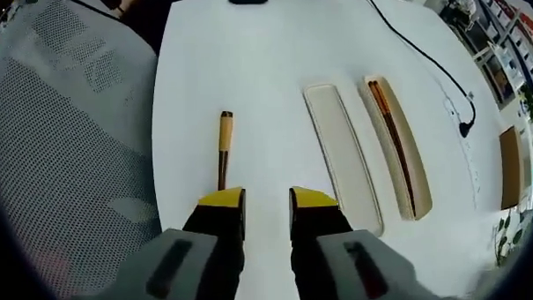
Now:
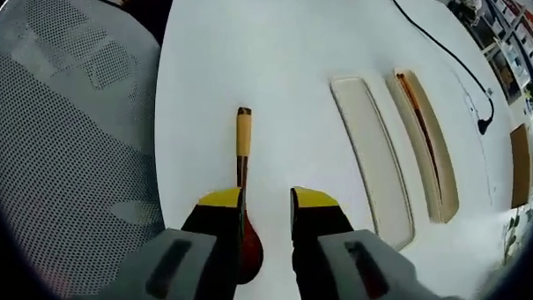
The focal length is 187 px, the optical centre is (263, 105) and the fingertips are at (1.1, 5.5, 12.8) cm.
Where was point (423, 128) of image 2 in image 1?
[392, 131]
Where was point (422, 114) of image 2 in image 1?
[393, 118]
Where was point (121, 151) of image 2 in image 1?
[118, 150]
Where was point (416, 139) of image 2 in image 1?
[385, 142]
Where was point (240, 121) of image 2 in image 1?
[223, 123]
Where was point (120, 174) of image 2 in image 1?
[117, 171]
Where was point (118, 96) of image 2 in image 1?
[118, 101]
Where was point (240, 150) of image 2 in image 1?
[222, 150]
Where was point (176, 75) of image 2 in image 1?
[170, 83]
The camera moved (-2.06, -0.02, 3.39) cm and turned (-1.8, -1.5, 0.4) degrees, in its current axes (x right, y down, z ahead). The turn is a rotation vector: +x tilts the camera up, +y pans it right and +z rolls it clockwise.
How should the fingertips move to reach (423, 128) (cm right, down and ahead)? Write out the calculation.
In image 1: (392, 131)
Lens distortion: too large to triangulate
Estimated depth ≈ 19.0 cm
Right of the camera ≈ 22.5 cm
Down from the camera ≈ 3.2 cm
From the fingertips = (right, down, depth) - fingertips = (22.5, 3.2, 19.0) - (1.1, 5.5, 12.8) = (21.4, -2.3, 6.2) cm
Between the fingers? no
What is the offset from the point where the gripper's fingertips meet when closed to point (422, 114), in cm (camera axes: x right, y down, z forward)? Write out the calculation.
In image 1: (393, 118)
Lens distortion: too large to triangulate
Estimated depth ≈ 19.7 cm
Right of the camera ≈ 22.9 cm
Down from the camera ≈ 1.3 cm
From the fingertips = (right, down, depth) - fingertips = (22.9, 1.3, 19.7) - (1.1, 5.5, 12.8) = (21.8, -4.2, 6.9) cm
Between the fingers? no
